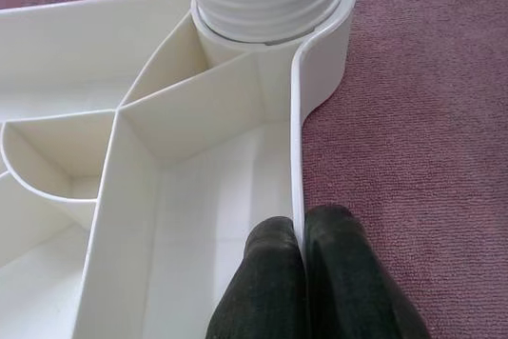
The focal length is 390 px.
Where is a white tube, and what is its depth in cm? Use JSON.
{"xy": [246, 9], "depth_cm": 12.8}
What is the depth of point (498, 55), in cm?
15.0
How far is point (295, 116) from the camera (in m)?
0.128
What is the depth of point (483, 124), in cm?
13.8
